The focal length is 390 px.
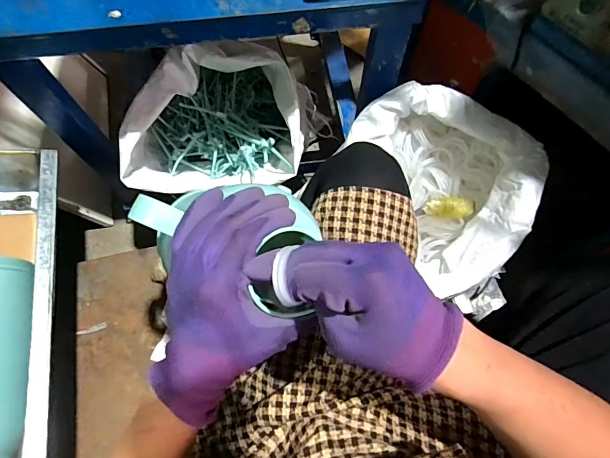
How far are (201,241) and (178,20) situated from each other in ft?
1.190

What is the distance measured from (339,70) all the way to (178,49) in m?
0.490

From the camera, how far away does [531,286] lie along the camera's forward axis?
578 mm

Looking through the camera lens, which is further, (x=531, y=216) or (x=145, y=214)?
(x=531, y=216)

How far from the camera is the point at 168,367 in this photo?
30.5 centimetres

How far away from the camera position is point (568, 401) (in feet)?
0.962

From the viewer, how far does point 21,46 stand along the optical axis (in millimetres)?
514

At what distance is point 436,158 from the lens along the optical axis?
810 millimetres

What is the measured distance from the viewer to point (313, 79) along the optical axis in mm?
1293

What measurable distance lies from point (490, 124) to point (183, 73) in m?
0.623

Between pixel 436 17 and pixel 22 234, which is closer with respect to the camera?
pixel 436 17

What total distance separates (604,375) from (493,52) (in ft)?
1.694

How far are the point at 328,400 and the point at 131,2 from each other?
0.556 metres

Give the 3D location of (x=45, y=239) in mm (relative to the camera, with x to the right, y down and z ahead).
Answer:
(-449, 16, 686)

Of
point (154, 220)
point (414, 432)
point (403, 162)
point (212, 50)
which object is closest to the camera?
point (154, 220)

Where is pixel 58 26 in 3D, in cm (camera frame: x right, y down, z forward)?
(-32.5, -26.9, 49.6)

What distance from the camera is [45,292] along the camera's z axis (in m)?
0.651

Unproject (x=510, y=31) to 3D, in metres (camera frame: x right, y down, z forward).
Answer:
(0.342, -0.329, 0.610)

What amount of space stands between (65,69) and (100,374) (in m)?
0.827

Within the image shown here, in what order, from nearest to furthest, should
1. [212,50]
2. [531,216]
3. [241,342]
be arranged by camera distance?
1. [241,342]
2. [531,216]
3. [212,50]

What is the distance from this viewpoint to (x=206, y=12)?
0.507m

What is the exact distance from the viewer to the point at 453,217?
84.2 centimetres
